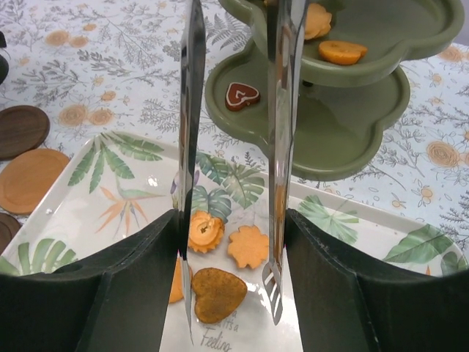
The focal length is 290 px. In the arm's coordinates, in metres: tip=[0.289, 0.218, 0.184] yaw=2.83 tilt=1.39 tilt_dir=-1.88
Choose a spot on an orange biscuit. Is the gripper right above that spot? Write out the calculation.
Orange biscuit: pixel (248, 247)
Going straight down, the gripper lands at: (237, 275)
Error right in the picture: about 0.010 m
Error up in the picture: about 0.026 m
Picture right, in the arm's axes = (cos(yaw), sin(yaw)) = (cos(2.83), sin(2.83)) = (-0.952, 0.307)
Picture up, in the arm's axes = (-sin(yaw), cos(yaw)) = (-0.307, -0.952)
Move = error right * picture right + error up * picture up = 0.010 * (-0.952, 0.307) + 0.026 * (-0.307, -0.952) = (-0.018, -0.022) m
Goal = tip + move = (0.289, 0.218) + (-0.018, -0.022) = (0.271, 0.196) m
Length of the move = sqrt((-0.018)^2 + (-0.022)^2) = 0.028 m
Lined up (within 0.02 m)? 0.028 >= 0.02, so no
